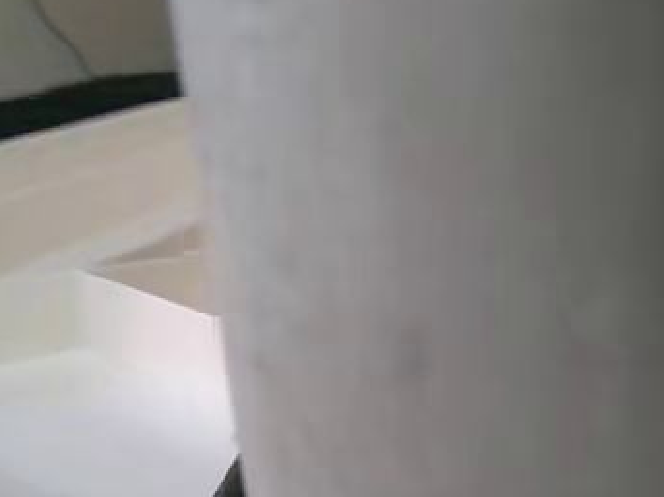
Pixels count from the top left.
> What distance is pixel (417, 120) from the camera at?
2 inches
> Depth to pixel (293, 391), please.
2 inches
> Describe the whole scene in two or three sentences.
A blurry, pale grey surface stands very close to the camera and fills most of the right side of the view. To its left are white and cream panels with raised edges, resembling an open box or tray. A dark strip and a thin dark line show near the top left.
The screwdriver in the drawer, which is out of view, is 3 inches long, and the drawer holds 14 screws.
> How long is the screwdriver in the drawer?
The screwdriver is 3 inches long.
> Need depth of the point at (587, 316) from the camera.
2 inches
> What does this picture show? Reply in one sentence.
It shows a close-up, out-of-focus pale grey surface blocking much of the view, with white and cream panels beside it.
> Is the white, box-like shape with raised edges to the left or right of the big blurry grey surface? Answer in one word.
Left
